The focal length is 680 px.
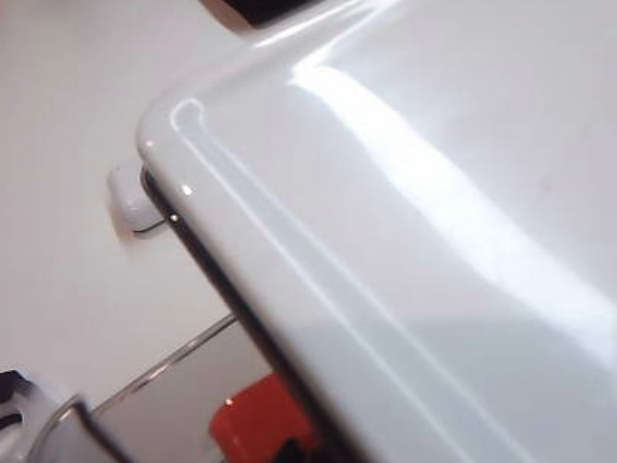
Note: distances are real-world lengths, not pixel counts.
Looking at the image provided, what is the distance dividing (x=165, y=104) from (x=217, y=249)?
4.8cm

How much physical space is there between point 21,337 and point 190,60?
0.26 metres

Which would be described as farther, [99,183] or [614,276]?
[99,183]

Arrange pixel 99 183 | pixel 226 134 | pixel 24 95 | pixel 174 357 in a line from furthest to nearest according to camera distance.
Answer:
pixel 24 95 > pixel 99 183 > pixel 174 357 > pixel 226 134

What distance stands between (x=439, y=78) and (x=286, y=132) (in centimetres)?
3.0

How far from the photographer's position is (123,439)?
0.29 metres

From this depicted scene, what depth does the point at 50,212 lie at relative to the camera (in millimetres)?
435

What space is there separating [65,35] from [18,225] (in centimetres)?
28.1

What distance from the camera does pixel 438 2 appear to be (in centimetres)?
14.4

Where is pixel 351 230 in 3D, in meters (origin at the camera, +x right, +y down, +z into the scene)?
(0.007, 0.000, 0.104)

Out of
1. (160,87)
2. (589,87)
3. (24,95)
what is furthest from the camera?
(24,95)

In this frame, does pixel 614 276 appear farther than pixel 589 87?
No

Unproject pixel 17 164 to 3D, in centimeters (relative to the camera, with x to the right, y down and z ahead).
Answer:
(-20.0, -4.7, 49.4)

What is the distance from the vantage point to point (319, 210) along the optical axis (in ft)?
0.36

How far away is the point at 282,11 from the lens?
54.2 cm

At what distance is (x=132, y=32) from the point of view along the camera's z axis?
606mm

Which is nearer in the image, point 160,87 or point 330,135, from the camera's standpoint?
point 330,135

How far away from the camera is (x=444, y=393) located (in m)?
0.08

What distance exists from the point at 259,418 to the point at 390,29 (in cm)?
8.2

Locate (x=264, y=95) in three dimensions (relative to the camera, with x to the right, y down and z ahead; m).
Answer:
(-0.009, -0.027, 0.137)

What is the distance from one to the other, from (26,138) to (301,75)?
1.417ft

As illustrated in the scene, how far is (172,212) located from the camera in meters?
0.13

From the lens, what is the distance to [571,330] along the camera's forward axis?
0.08 metres
